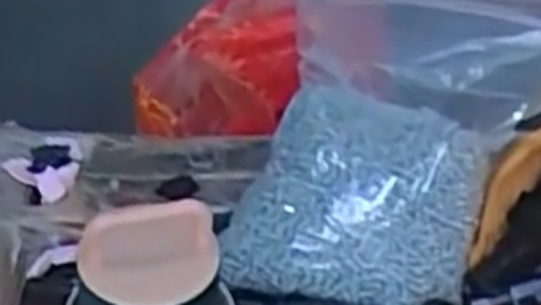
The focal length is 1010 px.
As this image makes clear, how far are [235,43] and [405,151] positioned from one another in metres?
0.421

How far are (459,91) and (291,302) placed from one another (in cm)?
15.4

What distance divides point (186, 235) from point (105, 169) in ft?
0.623

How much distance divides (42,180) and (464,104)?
9.77 inches

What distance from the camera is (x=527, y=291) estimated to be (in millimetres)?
537

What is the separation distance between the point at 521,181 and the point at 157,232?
25.1 cm

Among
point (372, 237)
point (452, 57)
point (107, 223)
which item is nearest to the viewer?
point (107, 223)

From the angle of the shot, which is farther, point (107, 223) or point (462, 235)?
point (462, 235)

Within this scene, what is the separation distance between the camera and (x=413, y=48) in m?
0.571

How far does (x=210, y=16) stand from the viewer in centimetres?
89.5

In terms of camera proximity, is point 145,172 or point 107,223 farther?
point 145,172

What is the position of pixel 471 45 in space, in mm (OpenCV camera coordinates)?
(115, -61, 584)

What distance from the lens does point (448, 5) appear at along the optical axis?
0.556 metres

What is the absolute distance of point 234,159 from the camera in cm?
61.2

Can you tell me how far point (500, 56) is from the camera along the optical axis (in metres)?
0.578

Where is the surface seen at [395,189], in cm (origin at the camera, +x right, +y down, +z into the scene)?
(6.3, 1.9, 51.3)

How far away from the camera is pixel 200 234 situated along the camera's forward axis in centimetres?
42.5

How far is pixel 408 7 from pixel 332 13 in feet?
0.141

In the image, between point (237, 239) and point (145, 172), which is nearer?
point (237, 239)

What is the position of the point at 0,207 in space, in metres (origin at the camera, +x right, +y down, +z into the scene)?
(-0.157, 0.032, 0.584)

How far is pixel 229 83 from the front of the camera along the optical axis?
901 millimetres

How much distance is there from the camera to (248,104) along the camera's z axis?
2.989ft

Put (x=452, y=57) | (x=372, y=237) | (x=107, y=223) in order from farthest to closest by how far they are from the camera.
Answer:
(x=452, y=57)
(x=372, y=237)
(x=107, y=223)
